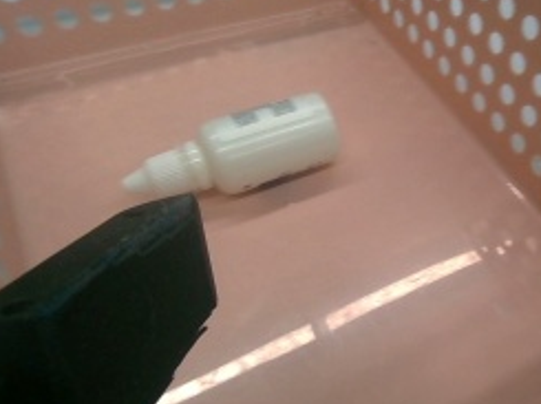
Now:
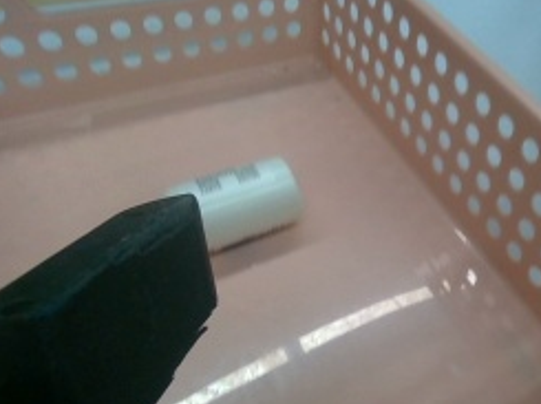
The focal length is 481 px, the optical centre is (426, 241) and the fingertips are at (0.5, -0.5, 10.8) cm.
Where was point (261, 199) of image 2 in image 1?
[297, 139]
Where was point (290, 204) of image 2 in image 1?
[326, 143]
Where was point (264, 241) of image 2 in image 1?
[301, 180]
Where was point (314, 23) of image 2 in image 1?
out of view
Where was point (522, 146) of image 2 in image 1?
out of view
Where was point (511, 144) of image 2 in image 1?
out of view
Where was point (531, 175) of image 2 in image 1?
out of view
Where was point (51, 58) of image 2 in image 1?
[55, 4]
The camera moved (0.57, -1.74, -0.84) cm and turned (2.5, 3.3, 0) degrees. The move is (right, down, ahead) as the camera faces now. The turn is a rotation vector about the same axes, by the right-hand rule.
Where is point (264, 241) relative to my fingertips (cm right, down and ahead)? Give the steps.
Match in image 1: (301, 180)
Lens distortion: small
Corrected for the turn = (301, 180) rotated by (-2.5, -3.3, 0) degrees = (272, 200)
Disparity in y = 200 - 241 = -41 px
Pixels from centre = 200 - 241 = -41 px
Depth = (focal length * move down - pixels from centre * move ahead) / disparity = (481 * (-1.74) - (-41) * (-0.84)) / (-41) = (-836.94 - 34.44) / (-41) = -871.38 / (-41) = 21.3 cm
Right of the camera = (x - centre x) * depth / focal length = (264 - 426) * 21.3 / 481 = -7.2 cm
Down from the camera = (y - centre y) * depth / focal length = (241 - 241) * 21.3 / 481 = 0.0 cm
Offset = (right, down, depth) - fingertips = (-7.2, 0.0, 21.3) - (0.5, -0.5, 10.8) = (-7.7, 0.5, 10.5) cm
Is that point where the fingertips would close? no
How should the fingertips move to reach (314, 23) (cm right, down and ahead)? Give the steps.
Match in image 1: out of view, so can't triangulate
Depth by eye: about 28.7 cm
Right of the camera = (x - centre x) * depth / focal length = (314 - 426) * 28.7 / 481 = -6.7 cm
Down from the camera = (y - centre y) * depth / focal length = (23 - 241) * 28.7 / 481 = -13.0 cm
Offset = (right, down, depth) - fingertips = (-6.7, -13.0, 28.7) - (0.5, -0.5, 10.8) = (-7.2, -12.5, 17.9) cm
Is that point where the fingertips would close? no
